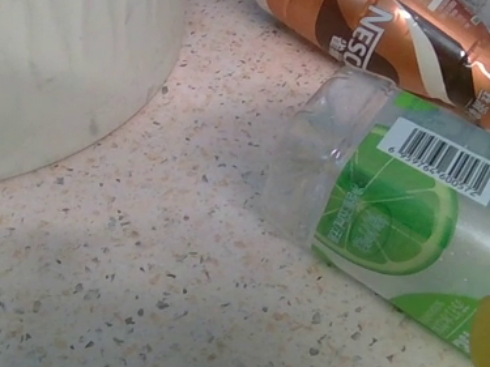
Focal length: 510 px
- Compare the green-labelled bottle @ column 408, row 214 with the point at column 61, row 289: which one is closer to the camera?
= green-labelled bottle @ column 408, row 214
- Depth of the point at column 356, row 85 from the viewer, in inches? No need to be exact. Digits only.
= 7
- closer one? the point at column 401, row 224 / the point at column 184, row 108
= point at column 401, row 224
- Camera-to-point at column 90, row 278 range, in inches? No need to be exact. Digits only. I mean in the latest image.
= 7
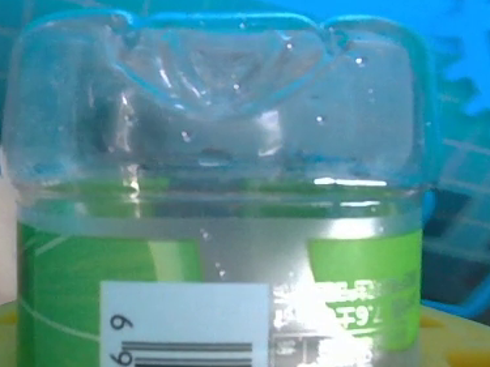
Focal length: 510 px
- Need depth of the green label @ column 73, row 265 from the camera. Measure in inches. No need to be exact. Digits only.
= 2
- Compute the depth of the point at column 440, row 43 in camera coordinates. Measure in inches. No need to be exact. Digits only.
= 14
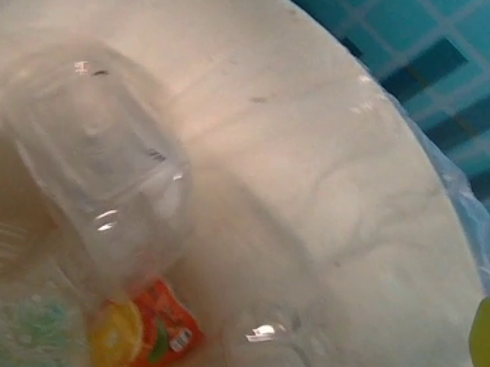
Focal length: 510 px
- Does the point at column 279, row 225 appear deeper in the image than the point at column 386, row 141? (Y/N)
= Y.
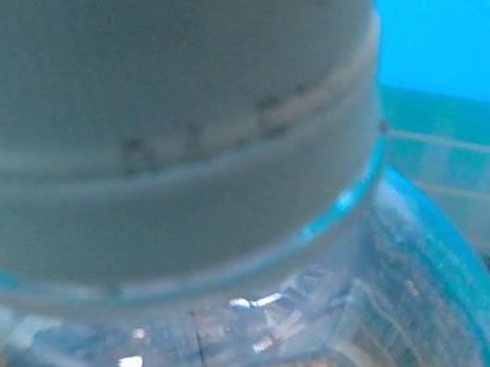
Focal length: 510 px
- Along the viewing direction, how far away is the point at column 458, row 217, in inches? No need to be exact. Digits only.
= 14
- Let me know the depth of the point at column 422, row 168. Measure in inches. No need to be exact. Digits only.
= 14
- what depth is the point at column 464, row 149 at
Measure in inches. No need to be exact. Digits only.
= 13
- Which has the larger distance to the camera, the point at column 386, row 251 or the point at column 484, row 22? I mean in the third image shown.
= point at column 484, row 22
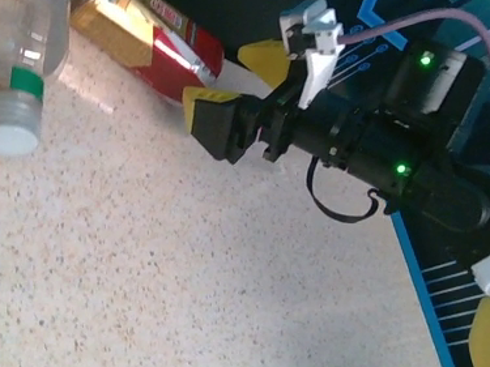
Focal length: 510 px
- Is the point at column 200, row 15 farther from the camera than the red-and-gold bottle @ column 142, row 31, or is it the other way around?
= point at column 200, row 15
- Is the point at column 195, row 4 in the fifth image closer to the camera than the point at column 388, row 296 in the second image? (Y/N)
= N.
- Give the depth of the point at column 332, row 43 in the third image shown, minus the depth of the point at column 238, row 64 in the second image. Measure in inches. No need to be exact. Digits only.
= 6
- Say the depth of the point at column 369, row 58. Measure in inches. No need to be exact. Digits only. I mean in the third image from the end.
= 13
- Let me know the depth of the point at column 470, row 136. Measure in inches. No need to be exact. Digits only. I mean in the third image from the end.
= 13
